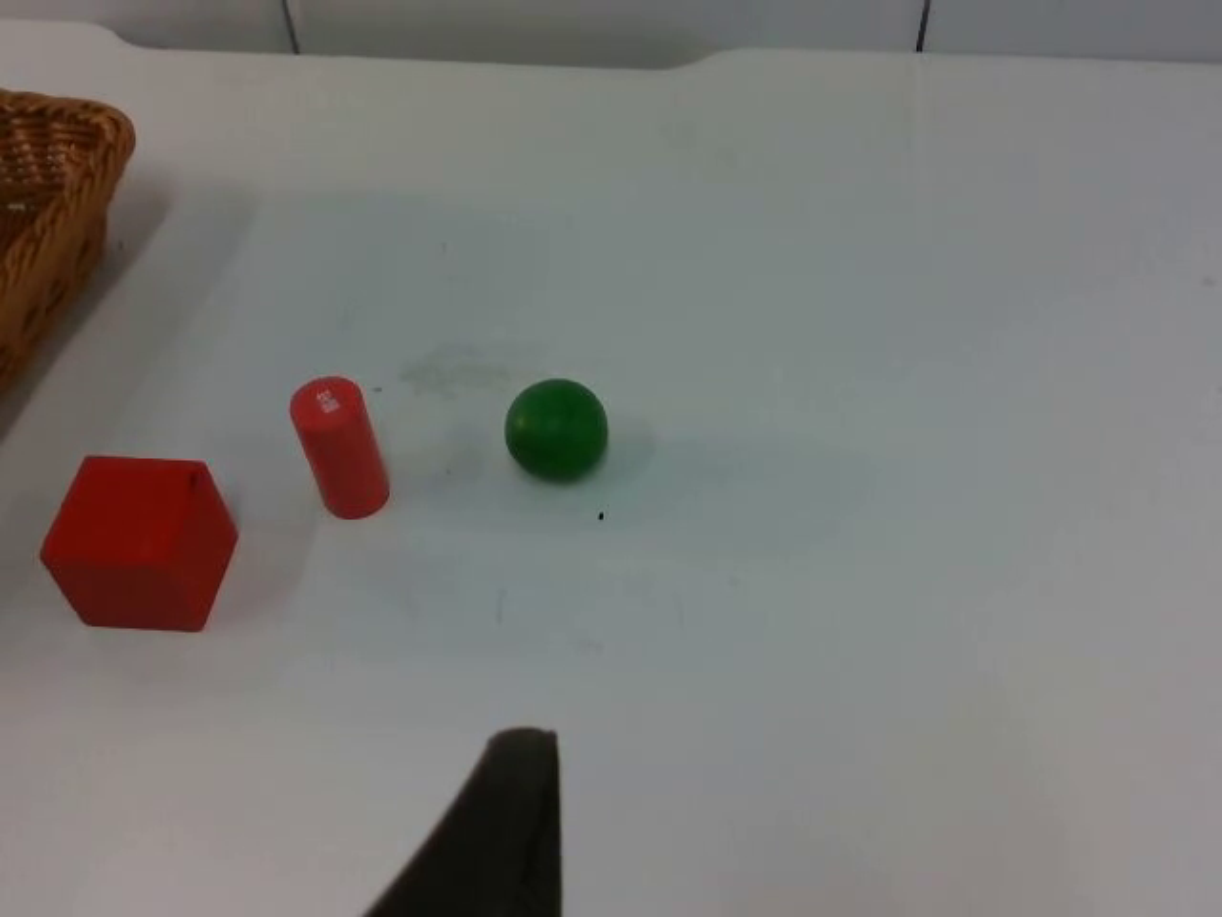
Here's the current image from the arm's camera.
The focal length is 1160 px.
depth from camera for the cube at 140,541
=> 42.8cm
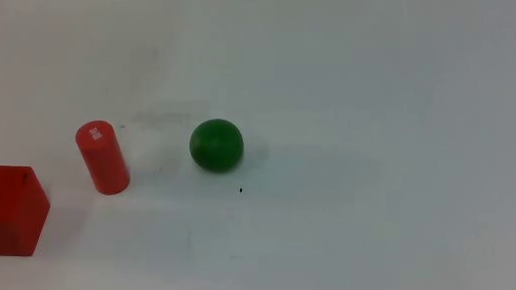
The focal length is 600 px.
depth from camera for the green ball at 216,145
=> 48.1cm
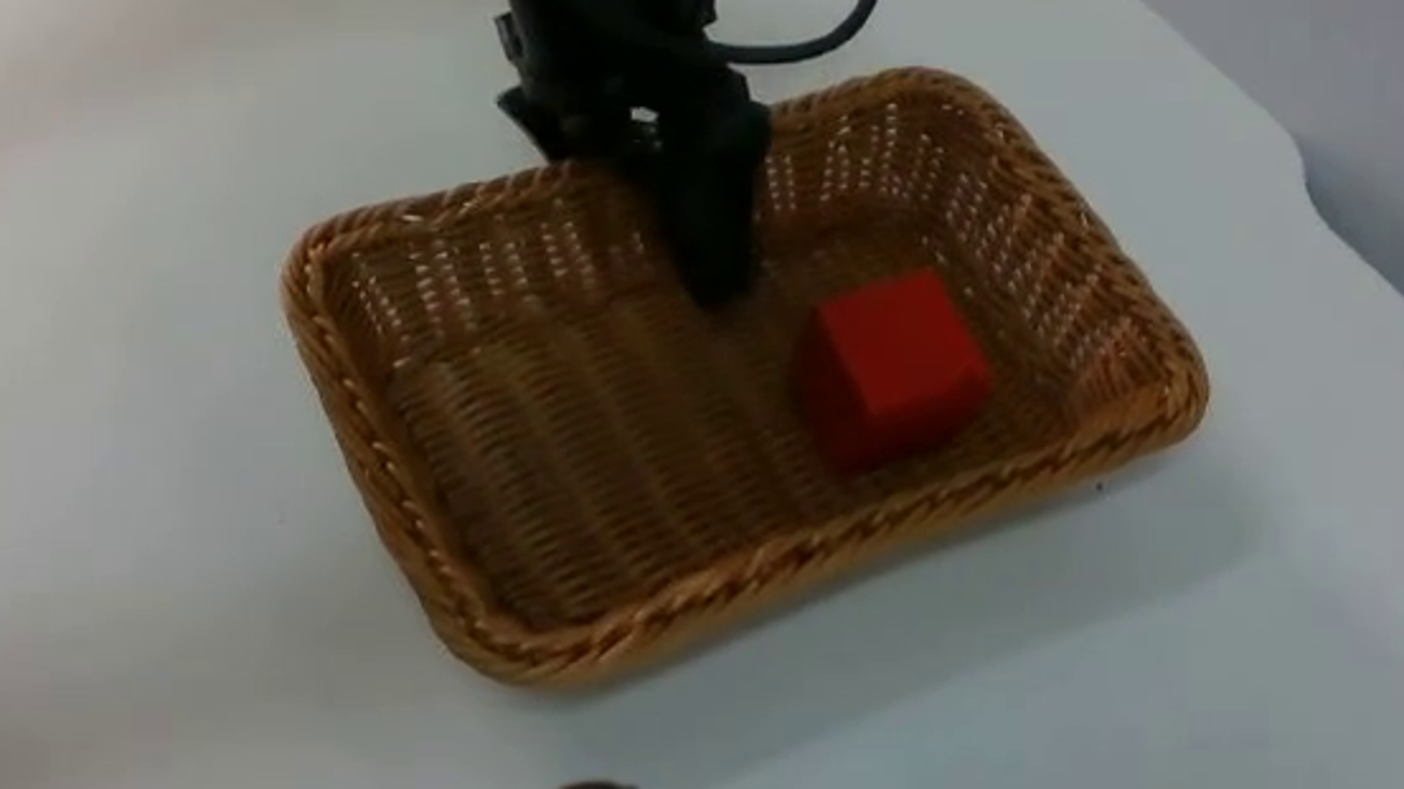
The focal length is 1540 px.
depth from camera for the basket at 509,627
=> 47.2cm
